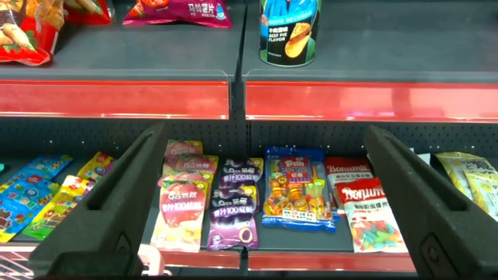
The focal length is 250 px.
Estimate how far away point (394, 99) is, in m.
0.251
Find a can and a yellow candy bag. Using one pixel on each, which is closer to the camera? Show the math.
Can: at (289, 16), depth ~ 24.2 cm
Yellow candy bag: at (461, 163), depth ~ 69.8 cm
Comparison: 24.2 < 69.8
Closer to the camera: can
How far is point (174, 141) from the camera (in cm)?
71.2
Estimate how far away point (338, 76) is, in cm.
25.0
